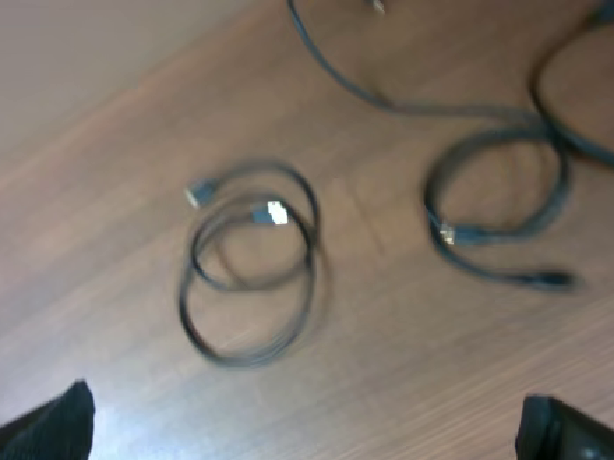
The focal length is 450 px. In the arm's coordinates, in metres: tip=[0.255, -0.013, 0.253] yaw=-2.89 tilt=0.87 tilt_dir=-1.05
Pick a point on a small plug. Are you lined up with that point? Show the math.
Small plug: at (200, 190)
Going straight down, the gripper lands at: (424, 434)
Offset right in the picture ≈ -0.207 m
Offset up in the picture ≈ 0.237 m
Picture right, in the arm's axes = (cos(yaw), sin(yaw)) = (cos(-2.89), sin(-2.89)) = (-0.969, -0.249)
Picture up, in the arm's axes = (-sin(yaw), cos(yaw)) = (0.249, -0.969)
Move = offset right · picture right + offset up · picture up = -0.207 · (-0.969, -0.249) + 0.237 · (0.249, -0.969) = (0.260, -0.178) m
Goal = tip + move = (0.255, -0.013) + (0.260, -0.178) = (0.515, -0.191) m
Length of the move = √(0.260² + (-0.178)²) = 0.315 m
Lined up (within 0.02 m)? 0.315 ≥ 0.02, so no
